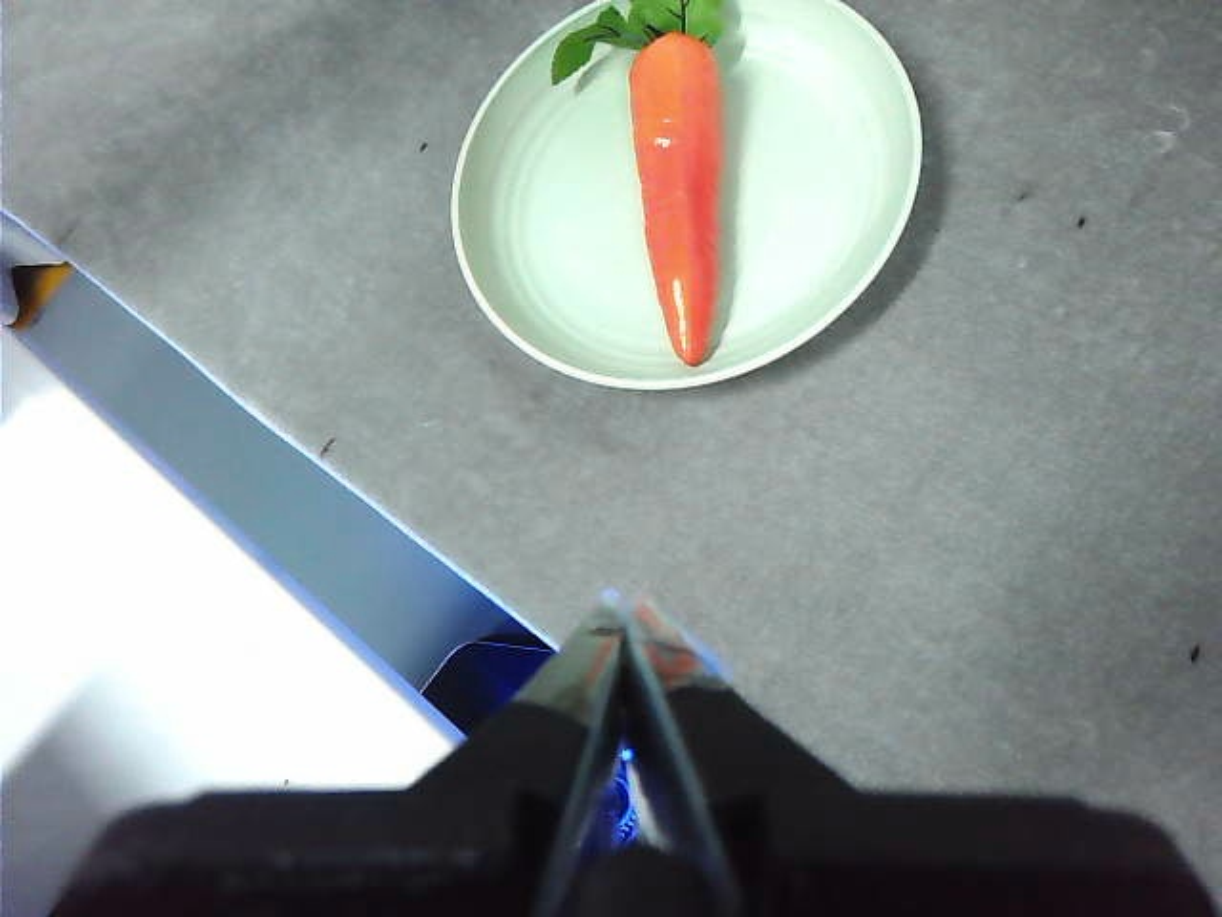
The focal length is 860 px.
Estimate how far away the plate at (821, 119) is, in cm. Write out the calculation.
True size ≈ 19.7 cm
Opposite edges: (453, 194), (913, 194)
Size in pixels = 913 - 453 = 460 px
Distance = focal length · true size / size in pixels = 860 · 19.7 / 460 = 36.8 cm
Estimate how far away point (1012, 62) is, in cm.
36.6
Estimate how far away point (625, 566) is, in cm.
34.3
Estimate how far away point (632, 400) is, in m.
0.364
